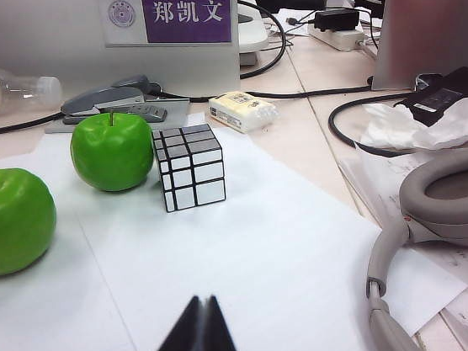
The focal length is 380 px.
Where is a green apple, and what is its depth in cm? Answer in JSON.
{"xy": [10, 210], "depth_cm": 27.0}
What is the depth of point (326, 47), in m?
0.82
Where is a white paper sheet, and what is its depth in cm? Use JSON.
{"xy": [279, 251], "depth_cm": 31.2}
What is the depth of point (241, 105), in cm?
49.5
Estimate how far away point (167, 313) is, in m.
0.27
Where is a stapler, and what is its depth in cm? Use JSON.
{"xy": [124, 97], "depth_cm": 50.9}
